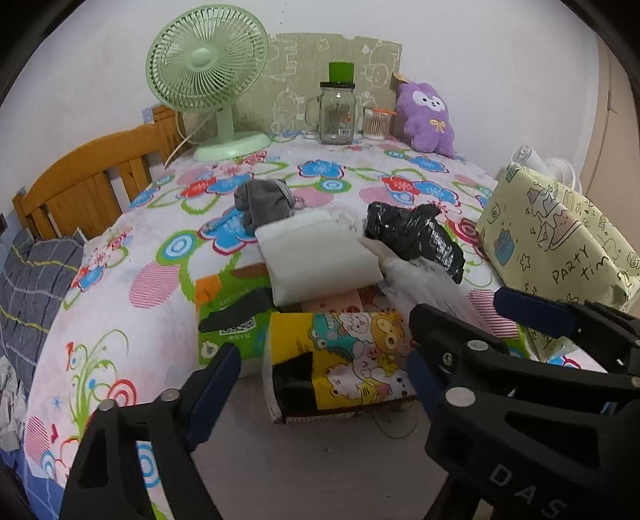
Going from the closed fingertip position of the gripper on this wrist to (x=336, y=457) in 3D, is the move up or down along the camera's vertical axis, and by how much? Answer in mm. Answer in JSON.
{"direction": "down", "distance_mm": 56}

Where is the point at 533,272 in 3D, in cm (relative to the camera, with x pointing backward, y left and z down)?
(-14.3, -16.8, -0.6)

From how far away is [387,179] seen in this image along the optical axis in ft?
1.101

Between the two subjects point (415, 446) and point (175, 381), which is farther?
point (175, 381)

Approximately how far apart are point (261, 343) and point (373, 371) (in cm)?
5.9

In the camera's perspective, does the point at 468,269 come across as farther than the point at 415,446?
Yes

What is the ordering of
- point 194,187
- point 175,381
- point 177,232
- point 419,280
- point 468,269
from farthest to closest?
point 194,187, point 177,232, point 468,269, point 419,280, point 175,381

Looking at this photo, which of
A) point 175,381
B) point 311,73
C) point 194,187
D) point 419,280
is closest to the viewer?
point 175,381

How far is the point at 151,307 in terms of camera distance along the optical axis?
164 mm

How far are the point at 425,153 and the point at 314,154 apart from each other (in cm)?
26.2

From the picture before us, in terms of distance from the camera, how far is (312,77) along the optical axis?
1.473ft

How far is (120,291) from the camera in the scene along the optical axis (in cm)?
17.4

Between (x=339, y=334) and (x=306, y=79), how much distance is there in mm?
617

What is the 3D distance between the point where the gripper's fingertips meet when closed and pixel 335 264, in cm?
4.9

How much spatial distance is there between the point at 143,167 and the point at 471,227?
76.4 centimetres

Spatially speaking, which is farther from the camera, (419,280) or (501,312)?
(419,280)

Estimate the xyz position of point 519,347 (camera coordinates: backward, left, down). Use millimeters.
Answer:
(-143, -155, 53)

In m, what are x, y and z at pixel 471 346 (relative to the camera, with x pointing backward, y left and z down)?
(-0.067, -0.048, 0.021)

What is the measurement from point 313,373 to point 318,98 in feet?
1.673

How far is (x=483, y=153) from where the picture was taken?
616 millimetres

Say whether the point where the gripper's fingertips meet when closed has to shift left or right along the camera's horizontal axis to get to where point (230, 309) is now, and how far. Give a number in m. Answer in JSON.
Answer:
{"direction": "left", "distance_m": 0.057}

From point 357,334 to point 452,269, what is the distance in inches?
4.53

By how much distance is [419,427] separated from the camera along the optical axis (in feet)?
0.368

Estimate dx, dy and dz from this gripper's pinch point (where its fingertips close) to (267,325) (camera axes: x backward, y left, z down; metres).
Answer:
(-0.001, 0.030, -0.009)

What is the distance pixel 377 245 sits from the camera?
190mm

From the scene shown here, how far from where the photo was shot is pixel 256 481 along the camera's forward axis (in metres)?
0.090

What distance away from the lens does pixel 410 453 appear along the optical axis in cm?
10.1
